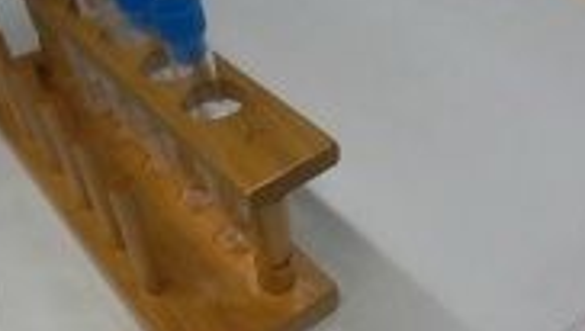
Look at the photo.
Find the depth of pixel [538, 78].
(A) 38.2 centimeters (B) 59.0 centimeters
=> (A) 38.2 centimeters
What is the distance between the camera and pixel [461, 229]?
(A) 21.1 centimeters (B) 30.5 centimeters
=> (B) 30.5 centimeters
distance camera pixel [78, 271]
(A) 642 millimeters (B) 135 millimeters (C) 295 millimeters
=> (C) 295 millimeters
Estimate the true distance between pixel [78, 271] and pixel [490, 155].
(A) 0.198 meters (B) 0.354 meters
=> (A) 0.198 meters
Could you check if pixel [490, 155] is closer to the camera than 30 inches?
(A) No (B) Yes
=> (B) Yes
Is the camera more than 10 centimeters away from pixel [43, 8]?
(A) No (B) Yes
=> (B) Yes
